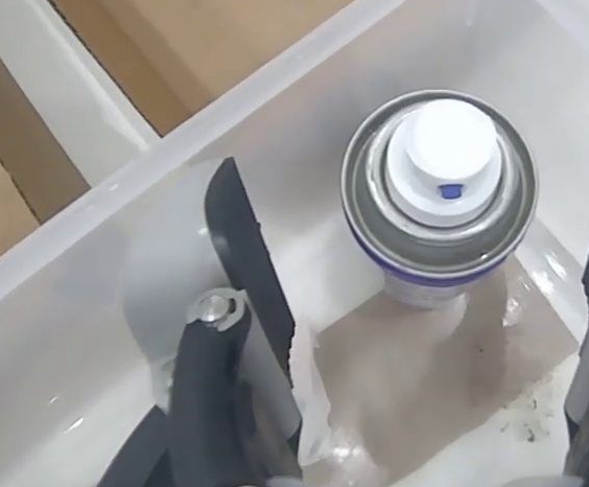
Prompt: Can you measure the spot at (x=324, y=294) to the spray can located at (x=439, y=214) (meters)? Return JSON.
Response: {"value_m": 0.115}

Prompt: Find the depth of the spray can located at (x=439, y=214). Answer in meters. Return JSON.
Response: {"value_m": 0.090}

Prompt: Which one is closer to the lens, the spot at (x=324, y=294) or the spot at (x=498, y=214), in this image? Return JSON.
Response: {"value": "spot at (x=498, y=214)"}

